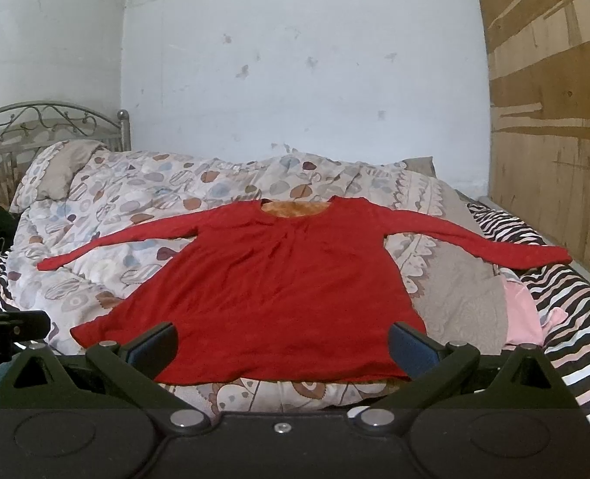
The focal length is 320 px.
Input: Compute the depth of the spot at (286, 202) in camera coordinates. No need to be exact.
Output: about 77 centimetres
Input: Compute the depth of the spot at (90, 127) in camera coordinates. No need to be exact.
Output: about 168 centimetres
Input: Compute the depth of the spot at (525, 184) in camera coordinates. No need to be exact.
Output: about 106 centimetres
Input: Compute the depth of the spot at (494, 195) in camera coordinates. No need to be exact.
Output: about 144 centimetres
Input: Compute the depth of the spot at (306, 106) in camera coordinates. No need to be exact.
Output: about 170 centimetres
